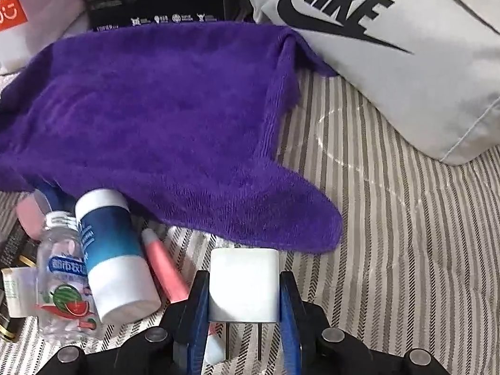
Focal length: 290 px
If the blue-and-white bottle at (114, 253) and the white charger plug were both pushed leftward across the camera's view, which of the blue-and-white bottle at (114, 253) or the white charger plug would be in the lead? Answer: the blue-and-white bottle
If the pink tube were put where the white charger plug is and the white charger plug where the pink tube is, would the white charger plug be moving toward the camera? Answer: no
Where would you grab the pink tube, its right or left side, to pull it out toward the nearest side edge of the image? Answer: left
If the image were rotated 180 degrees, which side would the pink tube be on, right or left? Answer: right
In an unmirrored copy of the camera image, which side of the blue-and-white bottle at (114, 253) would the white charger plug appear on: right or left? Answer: right
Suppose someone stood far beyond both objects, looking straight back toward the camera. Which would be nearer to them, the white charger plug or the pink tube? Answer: the pink tube
